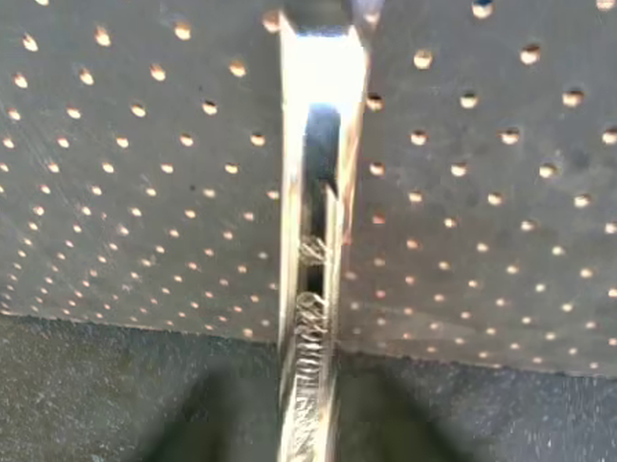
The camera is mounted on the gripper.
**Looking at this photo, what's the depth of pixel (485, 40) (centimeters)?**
11.3 cm

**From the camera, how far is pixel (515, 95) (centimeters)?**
12.3 cm

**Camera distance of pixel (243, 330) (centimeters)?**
27.1 cm

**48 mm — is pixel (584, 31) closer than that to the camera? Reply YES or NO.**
NO

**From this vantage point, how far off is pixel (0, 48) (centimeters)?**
13.8 cm

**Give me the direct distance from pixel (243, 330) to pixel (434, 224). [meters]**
0.148 m

